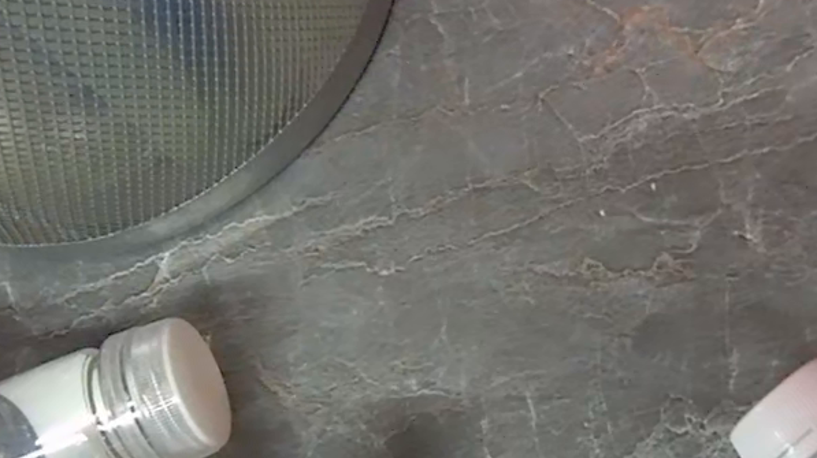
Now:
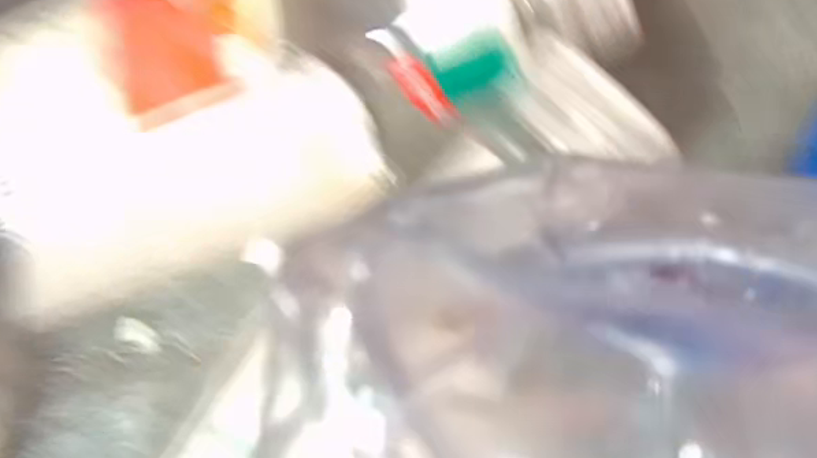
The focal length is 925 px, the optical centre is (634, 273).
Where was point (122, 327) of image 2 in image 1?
out of view
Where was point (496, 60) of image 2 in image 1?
out of view
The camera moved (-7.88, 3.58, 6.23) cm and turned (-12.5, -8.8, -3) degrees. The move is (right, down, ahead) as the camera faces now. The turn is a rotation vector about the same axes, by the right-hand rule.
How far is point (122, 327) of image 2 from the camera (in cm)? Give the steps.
In image 1: out of view, so can't triangulate
Depth by eye ≈ 28.0 cm
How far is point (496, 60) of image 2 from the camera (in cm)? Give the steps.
In image 1: out of view, so can't triangulate
Depth by eye ≈ 21.8 cm
